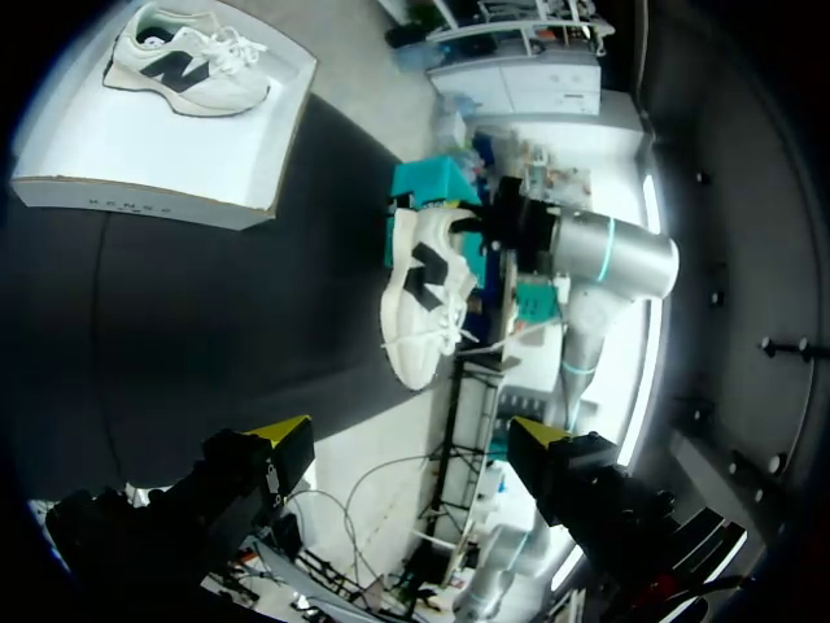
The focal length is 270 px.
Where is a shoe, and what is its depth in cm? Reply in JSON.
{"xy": [428, 291], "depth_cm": 36.9}
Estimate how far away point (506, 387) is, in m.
3.042
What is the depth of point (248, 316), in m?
0.366
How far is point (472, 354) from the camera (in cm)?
279.0
